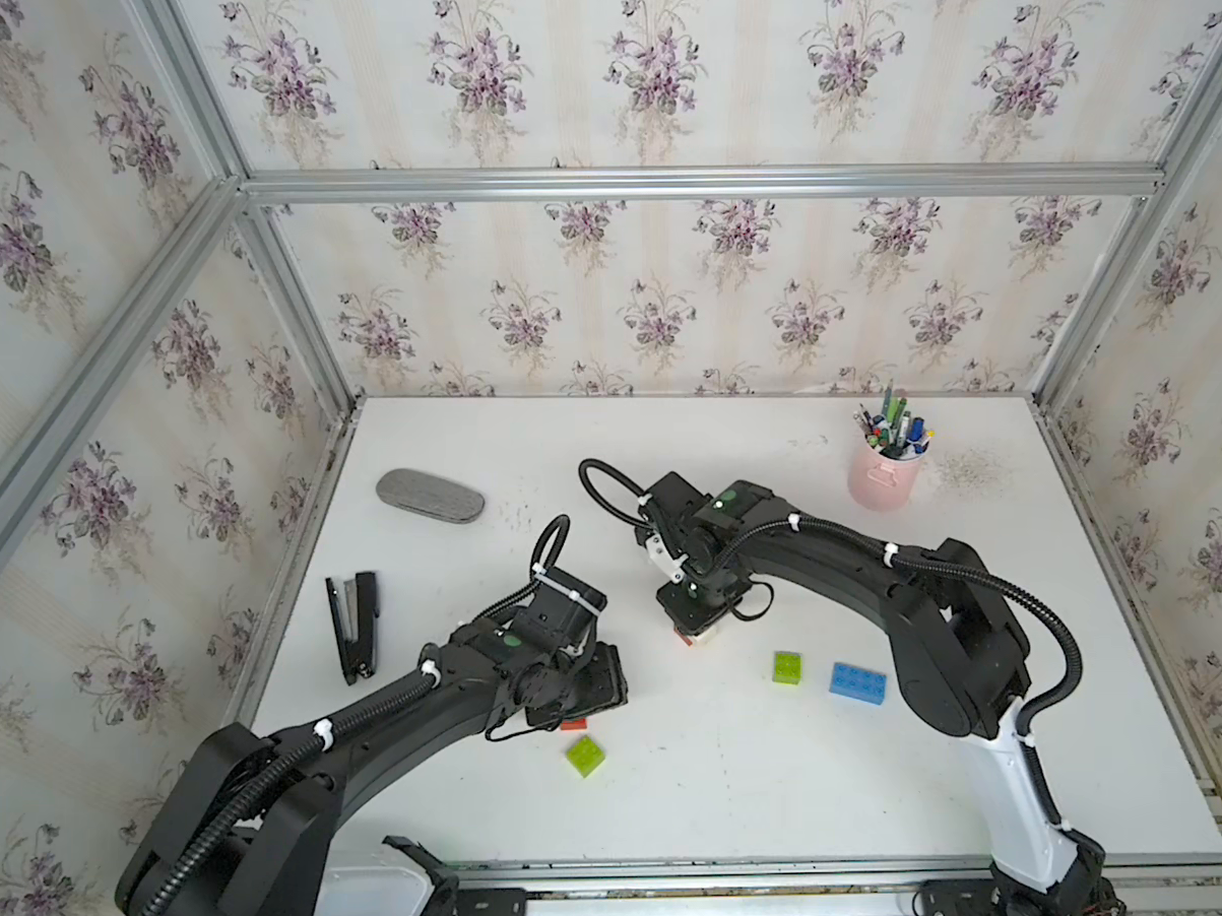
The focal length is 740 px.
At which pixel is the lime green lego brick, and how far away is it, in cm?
(585, 756), 84.0 cm
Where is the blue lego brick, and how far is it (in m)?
(846, 679), 0.897 m
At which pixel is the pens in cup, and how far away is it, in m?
(894, 434), 1.058 m
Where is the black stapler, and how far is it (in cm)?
(356, 599), 95.2 cm
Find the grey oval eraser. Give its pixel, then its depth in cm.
(426, 493), 104.6 cm
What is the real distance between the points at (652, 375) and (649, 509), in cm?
48.8
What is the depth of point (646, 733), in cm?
87.7
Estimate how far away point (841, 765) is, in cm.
86.0
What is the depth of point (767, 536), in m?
0.656
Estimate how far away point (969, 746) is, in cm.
57.1
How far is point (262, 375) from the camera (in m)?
1.033
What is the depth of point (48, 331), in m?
0.688
